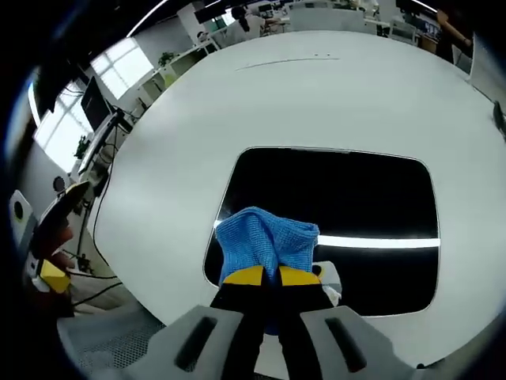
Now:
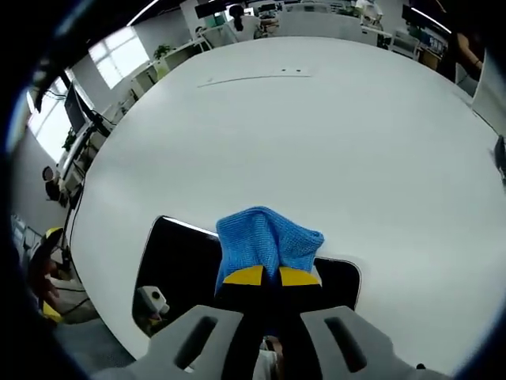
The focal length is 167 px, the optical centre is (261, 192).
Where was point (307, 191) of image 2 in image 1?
[362, 122]
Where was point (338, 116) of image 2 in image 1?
[362, 82]
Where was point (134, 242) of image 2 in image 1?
[199, 190]
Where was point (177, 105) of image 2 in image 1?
[214, 85]
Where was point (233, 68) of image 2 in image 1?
[258, 56]
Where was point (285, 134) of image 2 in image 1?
[330, 92]
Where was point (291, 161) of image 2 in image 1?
[343, 106]
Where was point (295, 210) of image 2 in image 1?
[359, 133]
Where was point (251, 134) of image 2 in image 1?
[303, 93]
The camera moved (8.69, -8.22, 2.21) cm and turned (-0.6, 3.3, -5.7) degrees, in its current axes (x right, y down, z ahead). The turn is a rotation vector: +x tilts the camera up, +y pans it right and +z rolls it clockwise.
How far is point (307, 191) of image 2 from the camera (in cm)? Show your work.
Match in image 1: (362, 122)
Lens distortion: too large to triangulate
Depth: about 16.5 cm
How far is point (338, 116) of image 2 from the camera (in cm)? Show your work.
Match in image 1: (362, 82)
Lens distortion: too large to triangulate
Depth: about 20.9 cm
